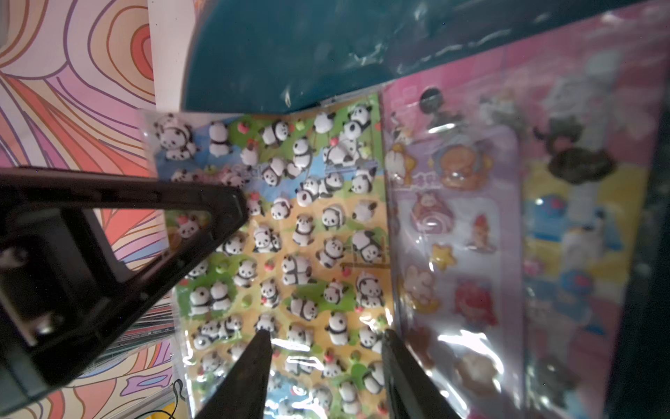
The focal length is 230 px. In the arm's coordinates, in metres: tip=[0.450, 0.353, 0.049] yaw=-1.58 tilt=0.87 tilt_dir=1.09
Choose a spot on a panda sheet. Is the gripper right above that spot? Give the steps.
Panda sheet: at (290, 236)
Spot straight below the gripper: (353, 325)
Offset right in the picture: about -0.027 m
Offset up in the picture: about 0.036 m
Picture right, in the arm's axes = (cos(yaw), sin(yaw)) = (cos(-1.58), sin(-1.58)) = (-0.009, -1.000)
Picture up, in the arm's axes = (-sin(yaw), cos(yaw)) = (1.000, -0.009)
Move = offset right * picture right + offset up * picture up = -0.027 * (-0.009, -1.000) + 0.036 * (1.000, -0.009) = (0.036, 0.027) m
Goal = tip + move = (0.450, 0.353) + (0.036, 0.027) = (0.486, 0.380) m
Length of the move = sqrt(0.036^2 + 0.027^2) = 0.045 m
Lined up (within 0.02 m)? 0.045 >= 0.02, so no
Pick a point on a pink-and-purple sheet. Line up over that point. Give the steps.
Pink-and-purple sheet: at (452, 217)
Spot straight below the gripper: (353, 325)
Offset right in the picture: about 0.036 m
Offset up in the picture: about 0.049 m
Picture right, in the arm's axes = (cos(yaw), sin(yaw)) = (cos(-1.58), sin(-1.58)) = (-0.009, -1.000)
Picture up, in the arm's axes = (-sin(yaw), cos(yaw)) = (1.000, -0.009)
Move = offset right * picture right + offset up * picture up = 0.036 * (-0.009, -1.000) + 0.049 * (1.000, -0.009) = (0.049, -0.036) m
Goal = tip + move = (0.450, 0.353) + (0.049, -0.036) = (0.499, 0.317) m
Length of the move = sqrt(0.049^2 + (-0.036)^2) = 0.061 m
Lined up to begin with (within 0.02 m)? 0.061 >= 0.02, so no
